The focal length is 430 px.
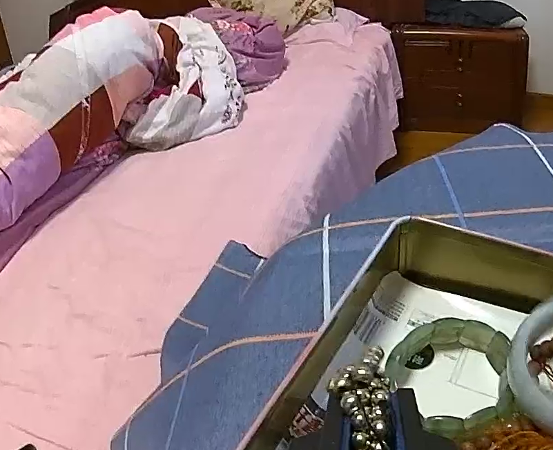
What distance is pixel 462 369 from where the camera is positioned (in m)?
0.174

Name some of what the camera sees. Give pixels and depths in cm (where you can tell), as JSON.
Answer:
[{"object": "pink bed", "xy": [121, 258], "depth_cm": 57.8}, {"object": "silver bead necklace", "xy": [363, 390]}, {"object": "green stone bracelet", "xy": [456, 336]}, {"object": "gold metal tin", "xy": [473, 239], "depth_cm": 18.9}]

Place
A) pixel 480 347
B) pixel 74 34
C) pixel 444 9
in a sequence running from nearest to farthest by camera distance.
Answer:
pixel 480 347, pixel 74 34, pixel 444 9

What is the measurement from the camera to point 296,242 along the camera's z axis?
10.92 inches

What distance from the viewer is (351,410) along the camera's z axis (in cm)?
10.1

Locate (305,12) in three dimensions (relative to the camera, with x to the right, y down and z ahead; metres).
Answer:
(0.069, -0.790, 1.442)

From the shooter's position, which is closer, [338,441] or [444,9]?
[338,441]

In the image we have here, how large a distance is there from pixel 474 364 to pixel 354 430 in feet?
0.350

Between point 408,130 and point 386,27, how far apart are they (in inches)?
17.57

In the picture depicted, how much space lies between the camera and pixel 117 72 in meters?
0.808

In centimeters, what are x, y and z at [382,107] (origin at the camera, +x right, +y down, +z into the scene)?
(29.9, -35.3, 119.8)

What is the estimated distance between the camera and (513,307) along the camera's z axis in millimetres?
193

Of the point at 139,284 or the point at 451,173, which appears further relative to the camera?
the point at 139,284

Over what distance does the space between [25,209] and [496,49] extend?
156.3 centimetres

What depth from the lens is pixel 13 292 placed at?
588 millimetres

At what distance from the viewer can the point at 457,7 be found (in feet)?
4.938

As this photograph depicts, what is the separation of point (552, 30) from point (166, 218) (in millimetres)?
1893

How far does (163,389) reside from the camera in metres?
0.250
